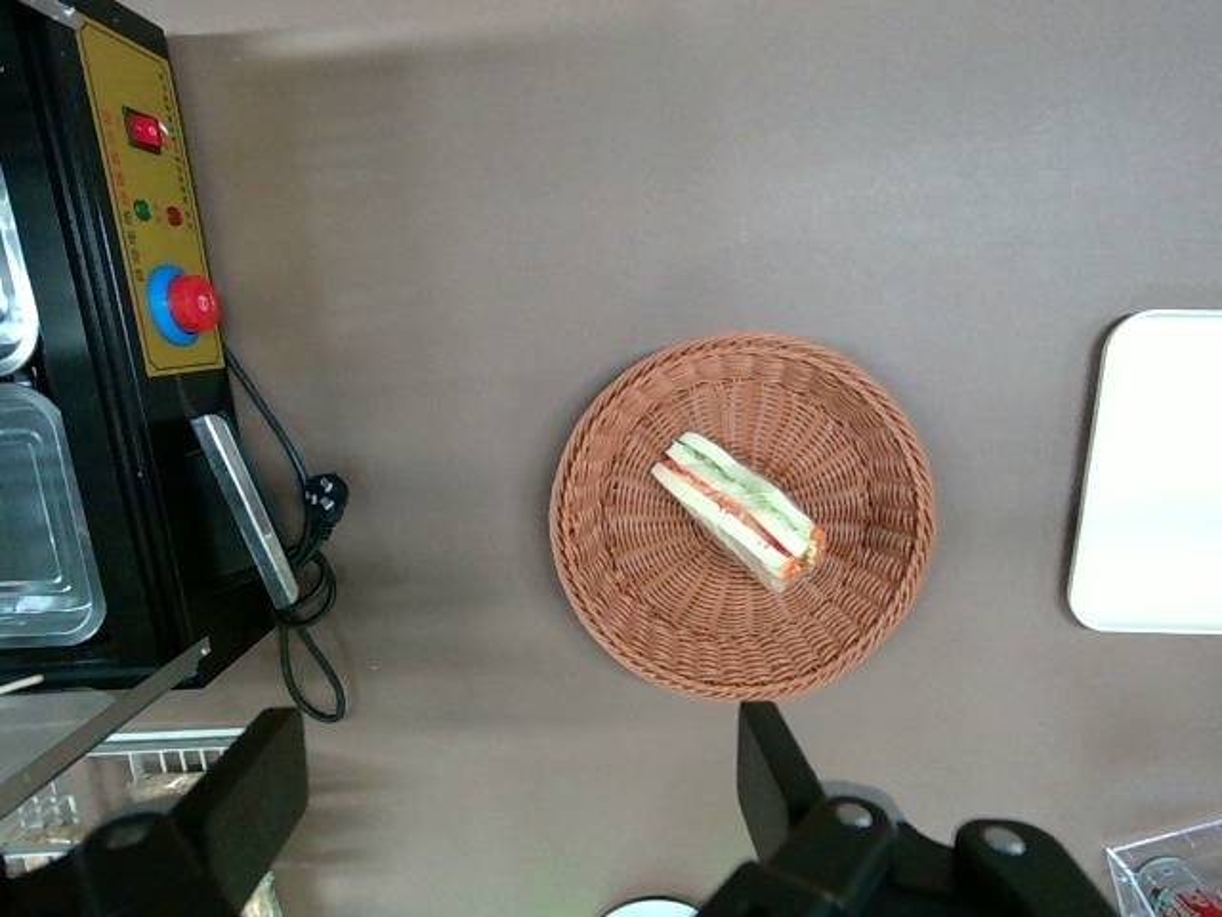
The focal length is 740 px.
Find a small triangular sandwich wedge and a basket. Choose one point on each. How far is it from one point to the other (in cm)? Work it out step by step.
Small triangular sandwich wedge: pixel (739, 507), depth ~ 52.7 cm
Basket: pixel (795, 411), depth ~ 59.1 cm
Gap across the image ~ 9.1 cm
Depth gap = 59.1 - 52.7 = 6.4 cm
Total distance = sqrt(gap across the image**2 + depth gap**2) = sqrt(9.1**2 + 6.4**2) = 11.1 cm
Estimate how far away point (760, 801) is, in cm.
12.9
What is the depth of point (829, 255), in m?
0.577
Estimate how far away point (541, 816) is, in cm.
69.3
